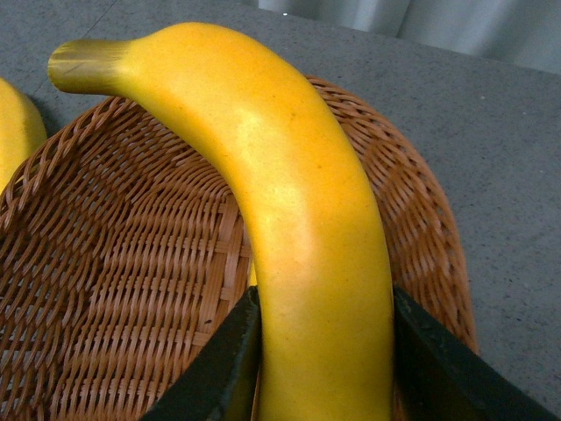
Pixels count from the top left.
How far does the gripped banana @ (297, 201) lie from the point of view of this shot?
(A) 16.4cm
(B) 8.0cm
B
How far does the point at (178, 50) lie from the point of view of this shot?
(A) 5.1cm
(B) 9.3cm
B
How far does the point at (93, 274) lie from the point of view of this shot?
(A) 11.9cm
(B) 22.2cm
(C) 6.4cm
B
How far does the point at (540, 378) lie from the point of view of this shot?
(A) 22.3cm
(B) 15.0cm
A
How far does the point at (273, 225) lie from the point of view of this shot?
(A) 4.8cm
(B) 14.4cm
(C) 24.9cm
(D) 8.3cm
D
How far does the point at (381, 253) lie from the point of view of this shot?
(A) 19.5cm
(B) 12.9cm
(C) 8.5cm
C
